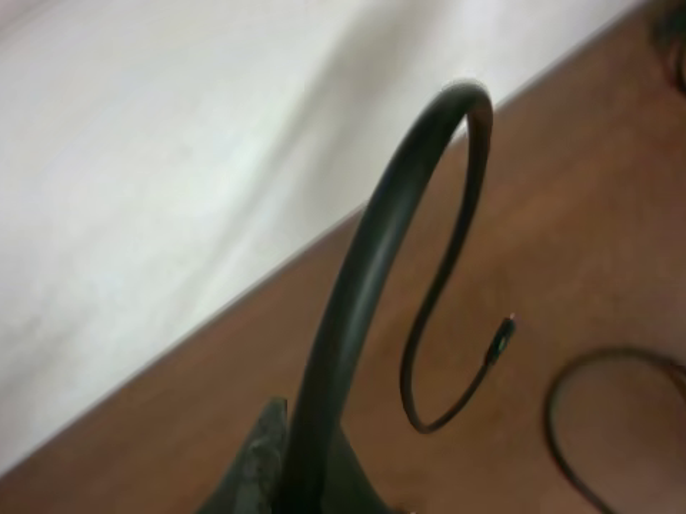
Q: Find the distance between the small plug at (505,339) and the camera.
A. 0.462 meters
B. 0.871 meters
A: A
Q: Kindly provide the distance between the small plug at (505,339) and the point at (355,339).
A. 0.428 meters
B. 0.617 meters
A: A
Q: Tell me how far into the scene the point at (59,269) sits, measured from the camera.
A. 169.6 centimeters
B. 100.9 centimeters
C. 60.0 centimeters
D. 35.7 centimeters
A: D
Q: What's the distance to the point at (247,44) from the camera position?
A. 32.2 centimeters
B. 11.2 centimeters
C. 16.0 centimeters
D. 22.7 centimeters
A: A
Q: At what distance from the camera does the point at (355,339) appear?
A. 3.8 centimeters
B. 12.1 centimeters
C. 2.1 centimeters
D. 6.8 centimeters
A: D
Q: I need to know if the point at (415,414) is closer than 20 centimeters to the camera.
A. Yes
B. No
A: B
